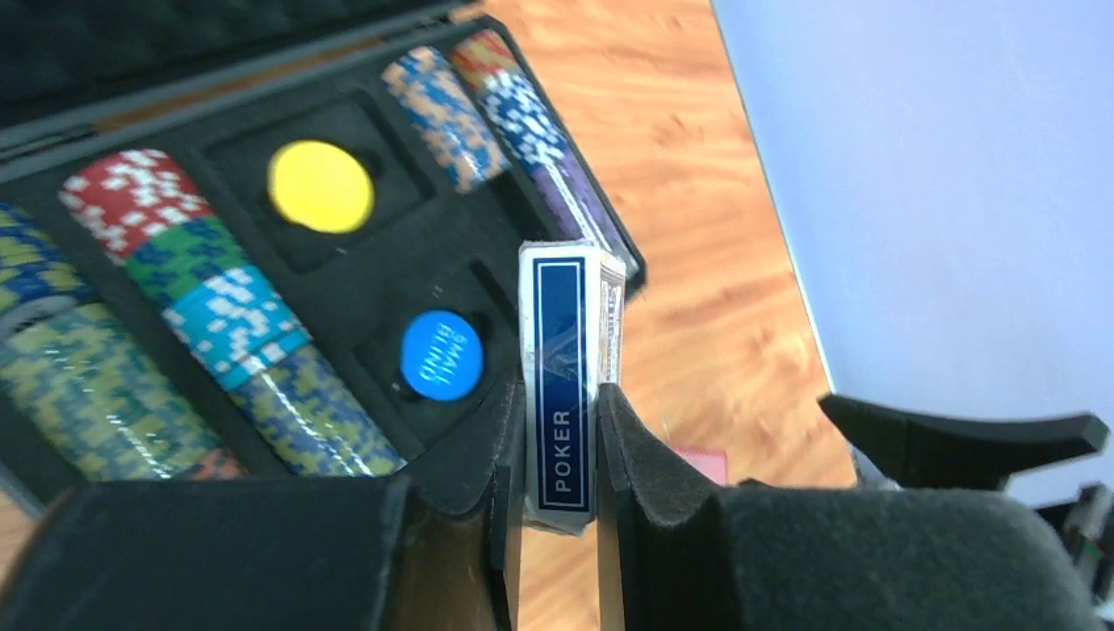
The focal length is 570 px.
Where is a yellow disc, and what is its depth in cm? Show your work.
Position in the image: (318, 183)
Endpoints: (268, 186), (372, 186)
Size in pixels = 372 - 268 = 104 px
Actual size ≈ 5.0 cm
Depth = focal length × actual size / size in pixels = 570 × 5.0 / 104 = 27.4 cm
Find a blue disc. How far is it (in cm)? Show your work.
Position in the image: (443, 349)
Endpoints: (439, 399), (445, 311)
Size in pixels = √((445 - 439)² + (399 - 311)²) = 88 px
Actual size ≈ 4.9 cm
Depth = focal length × actual size / size in pixels = 570 × 4.9 / 88 = 31.7 cm
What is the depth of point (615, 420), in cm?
10.8
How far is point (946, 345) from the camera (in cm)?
63.9
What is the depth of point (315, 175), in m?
0.28
